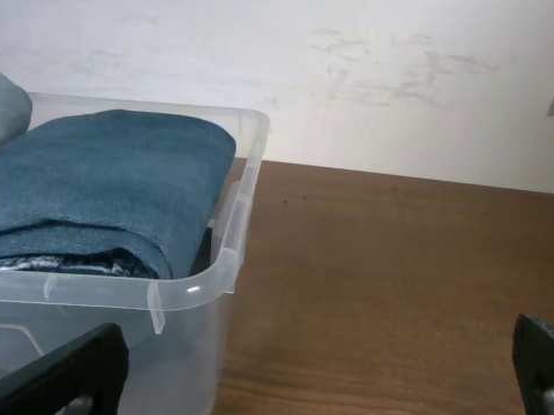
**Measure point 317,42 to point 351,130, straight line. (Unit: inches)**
They're about 6 inches apart.

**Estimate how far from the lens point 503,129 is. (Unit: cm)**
The depth is 56 centimeters.

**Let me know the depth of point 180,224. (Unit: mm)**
Roughly 228 millimeters.

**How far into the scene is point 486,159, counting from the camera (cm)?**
Looks like 59 centimeters.

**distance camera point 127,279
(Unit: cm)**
16 centimeters from the camera.

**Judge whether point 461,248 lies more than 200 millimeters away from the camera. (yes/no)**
Yes

